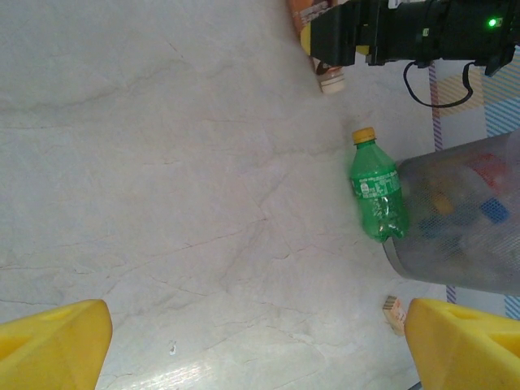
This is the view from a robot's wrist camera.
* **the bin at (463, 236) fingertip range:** 16 in.
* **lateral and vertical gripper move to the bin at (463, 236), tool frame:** Right: 11 in; down: 6 in.
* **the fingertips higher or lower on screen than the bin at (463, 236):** Lower.
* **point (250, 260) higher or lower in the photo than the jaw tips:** Higher.
